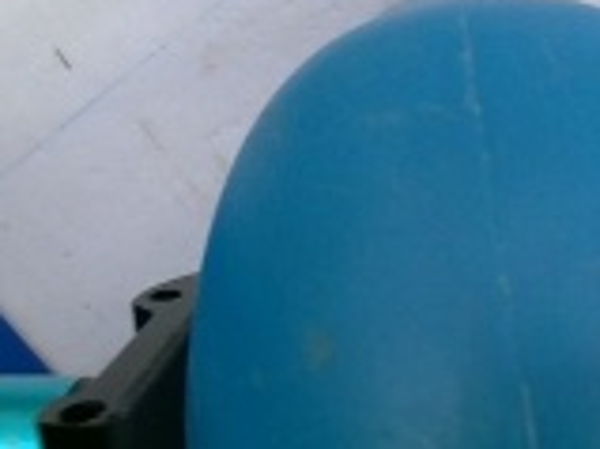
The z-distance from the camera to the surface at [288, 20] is 8 inches.
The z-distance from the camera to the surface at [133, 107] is 9 inches.
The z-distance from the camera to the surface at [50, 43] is 9 inches.
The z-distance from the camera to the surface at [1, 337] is 9 inches.
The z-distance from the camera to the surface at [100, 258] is 9 inches.
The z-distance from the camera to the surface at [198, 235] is 9 inches.
